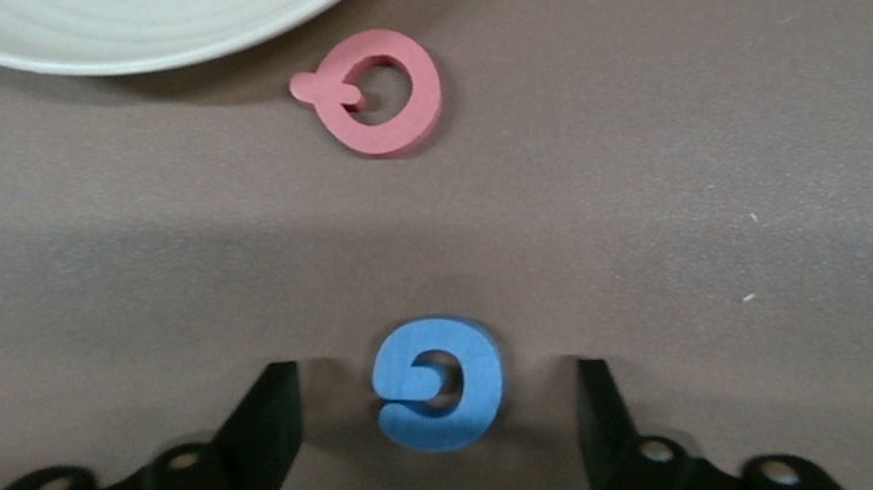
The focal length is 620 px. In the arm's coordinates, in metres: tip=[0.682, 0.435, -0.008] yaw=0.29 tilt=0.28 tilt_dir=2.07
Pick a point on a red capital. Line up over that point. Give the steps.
Red capital: at (373, 92)
Spot straight below the gripper: (437, 383)
Gap right in the picture ≈ -0.016 m
Gap up in the picture ≈ 0.077 m
Picture right, in the arm's axes = (cos(yaw), sin(yaw)) = (cos(0.29), sin(0.29)) = (0.958, 0.286)
Picture up, in the arm's axes = (-sin(yaw), cos(yaw)) = (-0.286, 0.958)
Move = gap right × picture right + gap up × picture up = -0.016 × (0.958, 0.286) + 0.077 × (-0.286, 0.958) = (-0.037, 0.069) m
Target = tip + move = (0.682, 0.435) + (-0.037, 0.069) = (0.645, 0.504) m
Length of the move = √((-0.037)² + 0.069²) = 0.078 m
Lined up to begin with (within 0.02 m)? 0.078 ≥ 0.02, so no
